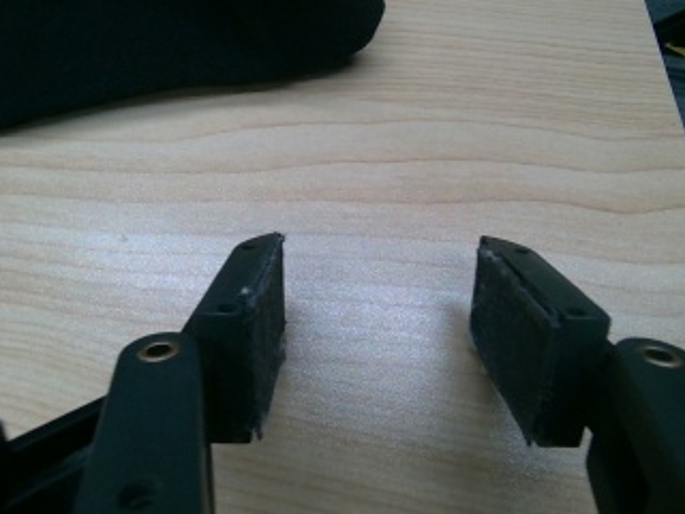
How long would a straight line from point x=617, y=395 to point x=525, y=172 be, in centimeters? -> They're about 8 cm apart.
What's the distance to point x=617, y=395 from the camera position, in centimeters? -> Depth: 6 cm.
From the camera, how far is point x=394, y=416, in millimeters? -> The depth is 97 mm.
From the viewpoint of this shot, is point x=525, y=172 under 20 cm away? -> Yes.
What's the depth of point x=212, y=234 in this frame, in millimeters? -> Approximately 120 mm.
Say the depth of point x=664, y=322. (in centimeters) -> Point x=664, y=322 sits about 11 cm away.
